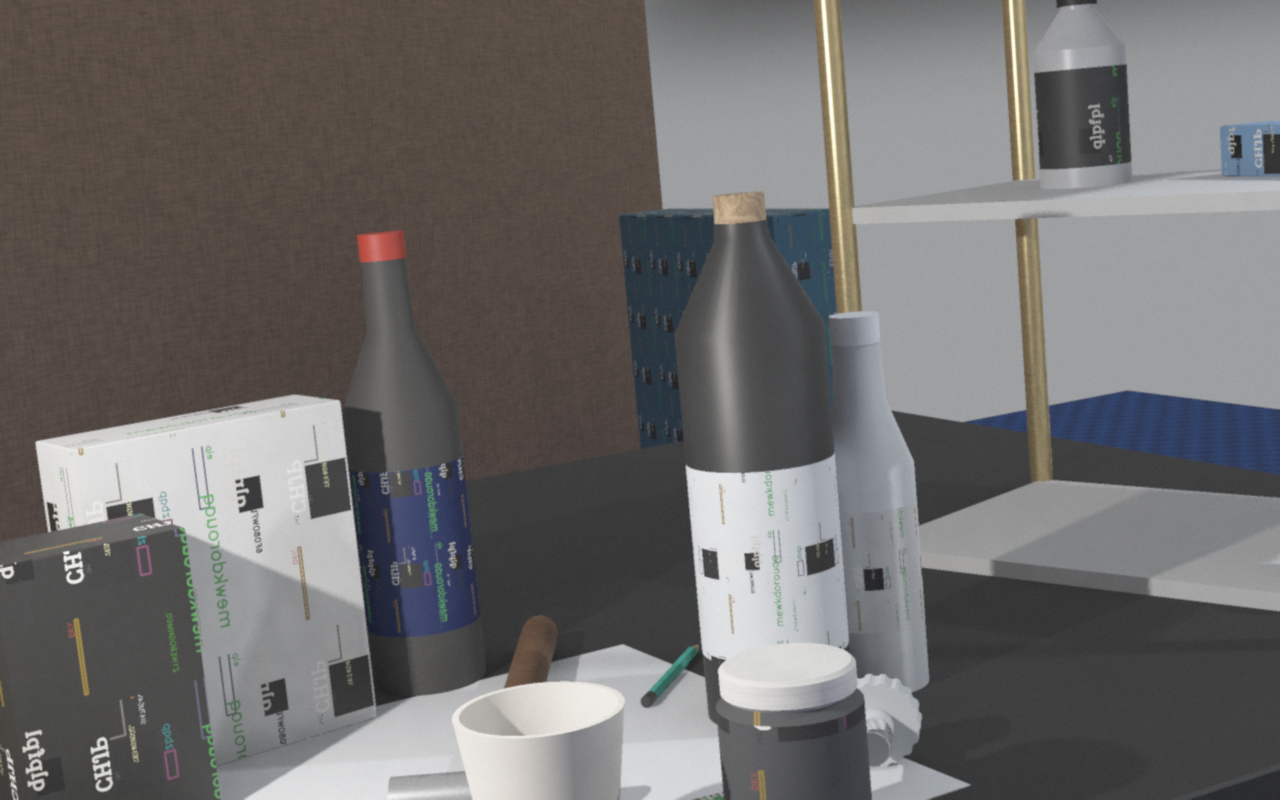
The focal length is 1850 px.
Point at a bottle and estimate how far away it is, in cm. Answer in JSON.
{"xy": [1082, 101], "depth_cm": 138.8}
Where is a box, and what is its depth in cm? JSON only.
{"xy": [244, 554], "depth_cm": 110.9}
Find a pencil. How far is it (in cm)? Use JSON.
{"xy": [669, 677], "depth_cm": 118.1}
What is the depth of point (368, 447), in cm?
119.1
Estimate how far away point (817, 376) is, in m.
1.06
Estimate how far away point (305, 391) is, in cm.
475.6
